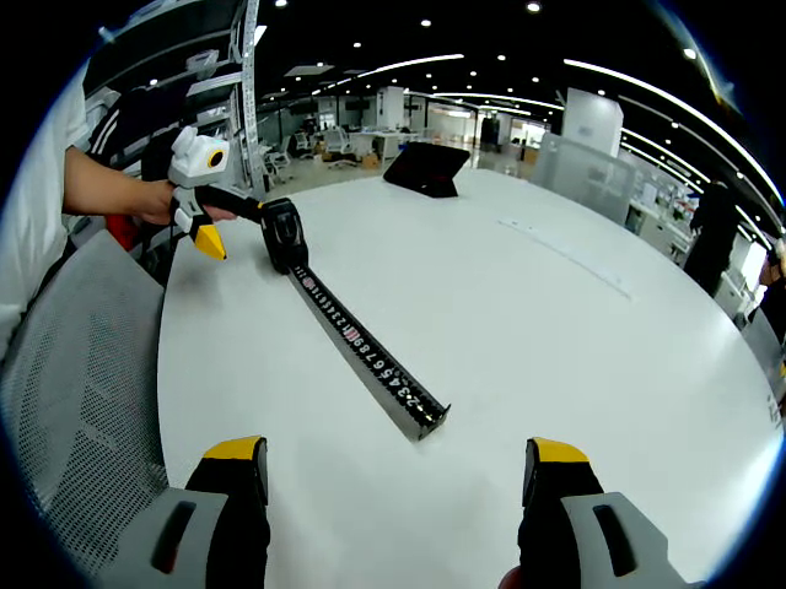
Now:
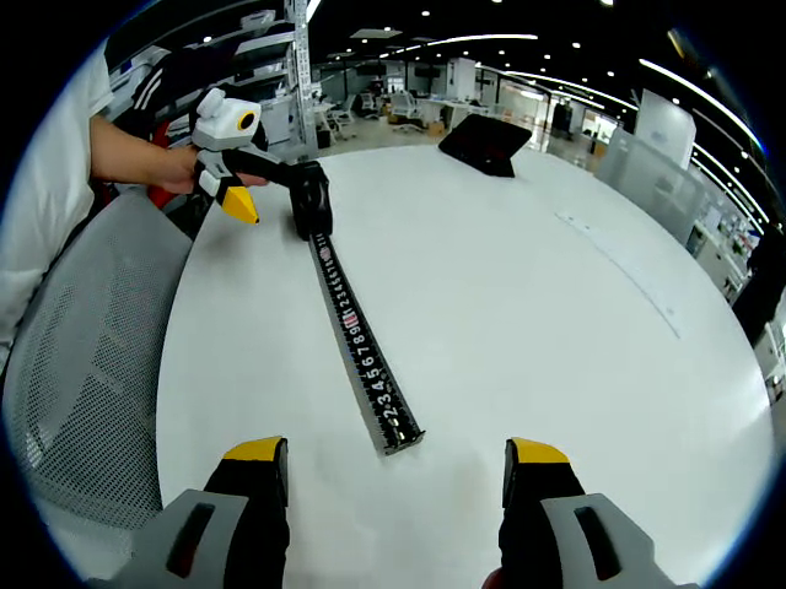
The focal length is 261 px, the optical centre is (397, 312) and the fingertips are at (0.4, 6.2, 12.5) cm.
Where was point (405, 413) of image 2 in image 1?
[427, 398]
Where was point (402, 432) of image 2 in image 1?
[428, 415]
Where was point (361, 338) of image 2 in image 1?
[366, 347]
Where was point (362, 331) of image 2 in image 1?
[366, 341]
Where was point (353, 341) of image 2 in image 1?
[359, 351]
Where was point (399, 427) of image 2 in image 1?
[424, 411]
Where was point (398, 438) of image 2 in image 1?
[428, 420]
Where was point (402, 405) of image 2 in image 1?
[422, 392]
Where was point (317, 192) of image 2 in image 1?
[293, 225]
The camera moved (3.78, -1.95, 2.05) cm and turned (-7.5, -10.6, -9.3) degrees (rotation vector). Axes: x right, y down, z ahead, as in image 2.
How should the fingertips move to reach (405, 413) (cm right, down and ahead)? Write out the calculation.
Match in image 1: (427, 398)
Lens distortion: small
Without the rotation = (427, 398) rotated by (7.5, 10.6, 9.3) degrees = (464, 371)
Disparity in x = 464 - 405 = 59 px
Pixels from centre = 464 - 397 = 67 px
Depth = (focal length * move right - pixels from centre * move ahead) / disparity = (261 * 3.78 - 67 * 2.05) / 59 = (986.58 - 137.35) / 59 = 849.23 / 59 = 14.4 cm
Right of the camera ~ 0.5 cm
Down from the camera ~ 5.9 cm
From the fingertips = (right, down, depth) - fingertips = (0.5, 5.9, 14.4) - (0.4, 6.2, 12.5) = (0.1, -0.3, 1.9) cm
If I closed now, would that point be between the fingertips? no
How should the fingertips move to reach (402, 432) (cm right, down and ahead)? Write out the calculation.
Match in image 1: (428, 415)
Lens distortion: small
Without the rotation = (428, 415) rotated by (7.5, 10.6, 9.3) degrees = (462, 387)
Disparity in x = 462 - 402 = 60 px
Pixels from centre = 462 - 397 = 65 px
Depth = (focal length * move right - pixels from centre * move ahead) / disparity = (261 * 3.78 - 65 * 2.05) / 60 = (986.58 - 133.25) / 60 = 853.33 / 60 = 14.2 cm
Right of the camera ~ 0.3 cm
Down from the camera ~ 7.1 cm
From the fingertips = (right, down, depth) - fingertips = (0.3, 7.1, 14.2) - (0.4, 6.2, 12.5) = (-0.1, 0.9, 1.7) cm
If I closed now, would that point be between the fingertips? no
